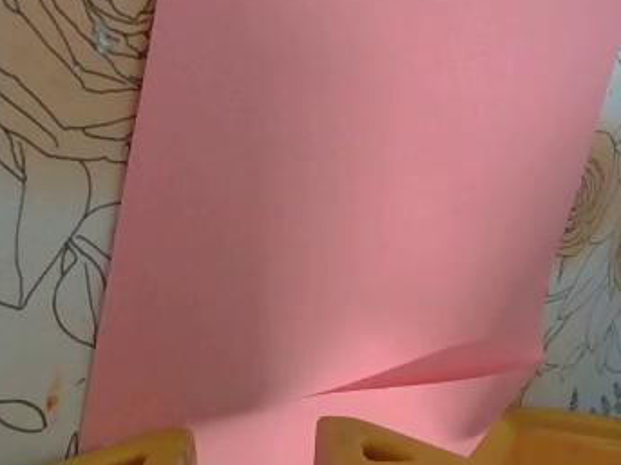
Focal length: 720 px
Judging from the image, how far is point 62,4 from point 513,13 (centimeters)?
7.2
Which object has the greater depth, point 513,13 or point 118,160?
point 513,13
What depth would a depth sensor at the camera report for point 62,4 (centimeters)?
6.3
